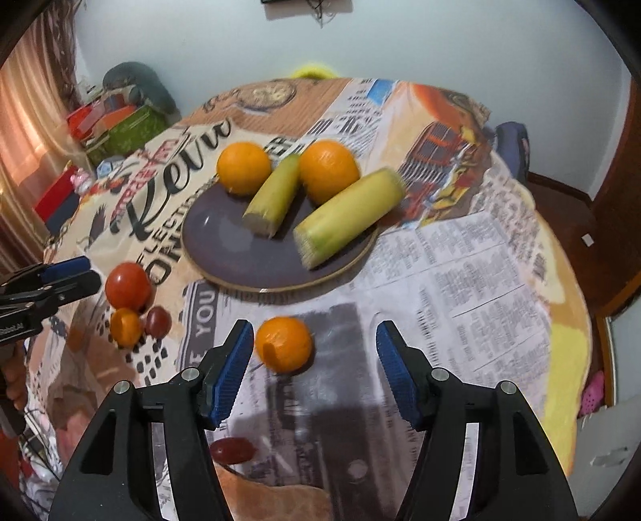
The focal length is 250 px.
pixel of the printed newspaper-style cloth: x=460, y=280
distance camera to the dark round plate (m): 0.224
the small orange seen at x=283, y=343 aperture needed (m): 0.036
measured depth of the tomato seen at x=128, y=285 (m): 0.175
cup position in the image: No cup in view
